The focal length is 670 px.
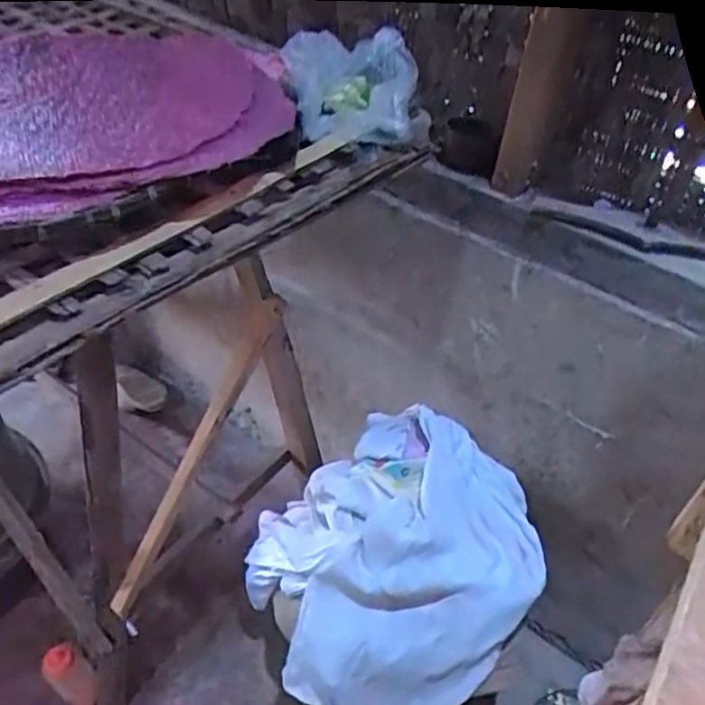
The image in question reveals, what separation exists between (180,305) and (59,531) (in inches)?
22.83

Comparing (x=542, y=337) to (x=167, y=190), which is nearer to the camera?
(x=167, y=190)

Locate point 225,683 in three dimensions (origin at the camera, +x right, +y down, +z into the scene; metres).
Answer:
(-0.241, 0.628, 1.275)

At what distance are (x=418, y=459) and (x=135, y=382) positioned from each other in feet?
3.095

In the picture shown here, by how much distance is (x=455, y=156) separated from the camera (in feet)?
3.590

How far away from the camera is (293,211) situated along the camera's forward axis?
0.661 m

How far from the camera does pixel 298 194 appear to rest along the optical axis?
66.0 cm

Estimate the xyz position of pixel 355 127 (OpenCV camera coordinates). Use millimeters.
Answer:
(3, -235, 703)

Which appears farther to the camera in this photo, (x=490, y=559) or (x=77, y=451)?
(x=77, y=451)

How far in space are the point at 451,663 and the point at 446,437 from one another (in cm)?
35.5

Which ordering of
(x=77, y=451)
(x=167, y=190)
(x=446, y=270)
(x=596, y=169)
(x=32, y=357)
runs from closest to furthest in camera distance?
1. (x=32, y=357)
2. (x=167, y=190)
3. (x=596, y=169)
4. (x=446, y=270)
5. (x=77, y=451)

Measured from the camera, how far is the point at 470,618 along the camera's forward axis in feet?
3.383

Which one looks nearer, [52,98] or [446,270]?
[52,98]

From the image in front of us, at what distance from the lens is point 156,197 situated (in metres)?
0.559

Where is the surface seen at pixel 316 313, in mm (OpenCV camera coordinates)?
(-69, -75, 1291)

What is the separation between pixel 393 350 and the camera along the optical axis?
1.368 meters

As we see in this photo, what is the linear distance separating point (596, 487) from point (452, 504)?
0.768 feet

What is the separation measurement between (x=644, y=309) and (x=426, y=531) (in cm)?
46.5

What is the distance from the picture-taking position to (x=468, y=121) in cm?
104.6

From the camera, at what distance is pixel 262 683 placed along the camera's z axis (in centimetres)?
126.2

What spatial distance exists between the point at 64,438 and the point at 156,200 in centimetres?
128.5

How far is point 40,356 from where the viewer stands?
476mm

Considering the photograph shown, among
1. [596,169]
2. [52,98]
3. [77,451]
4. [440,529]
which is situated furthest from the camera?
[77,451]
